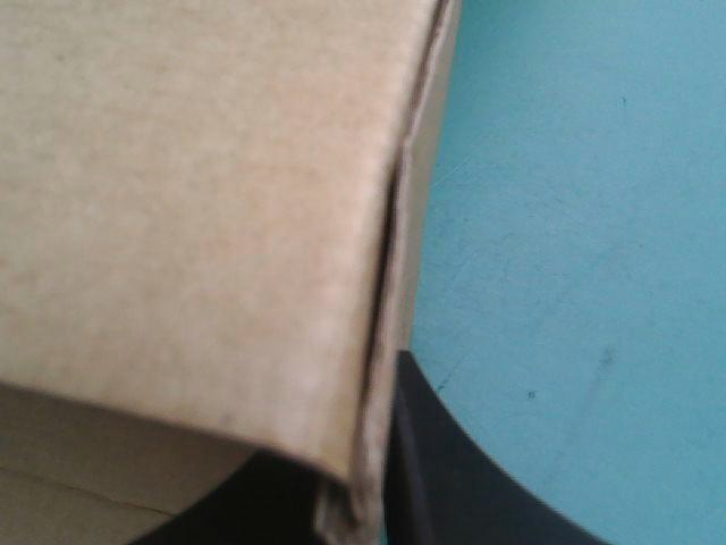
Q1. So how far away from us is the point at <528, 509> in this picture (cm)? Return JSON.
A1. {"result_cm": 6.7}

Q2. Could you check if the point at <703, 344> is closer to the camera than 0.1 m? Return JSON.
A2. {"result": false}

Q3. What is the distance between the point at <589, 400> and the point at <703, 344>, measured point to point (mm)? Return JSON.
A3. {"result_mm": 57}

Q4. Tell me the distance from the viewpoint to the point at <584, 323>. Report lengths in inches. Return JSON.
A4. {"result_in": 9.7}

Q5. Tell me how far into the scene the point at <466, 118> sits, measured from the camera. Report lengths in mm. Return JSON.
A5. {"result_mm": 297}

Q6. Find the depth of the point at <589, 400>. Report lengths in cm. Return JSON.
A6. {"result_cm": 23.4}

